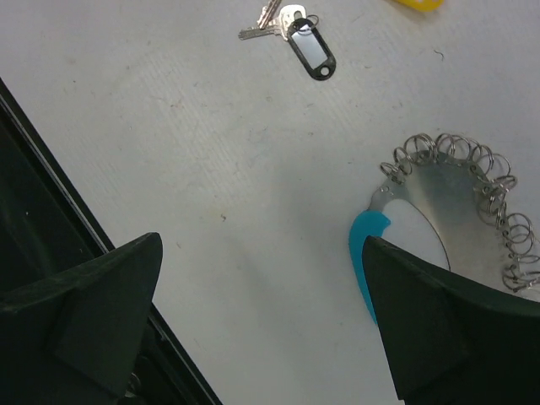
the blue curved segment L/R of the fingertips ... right
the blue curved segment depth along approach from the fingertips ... 0.08 meters
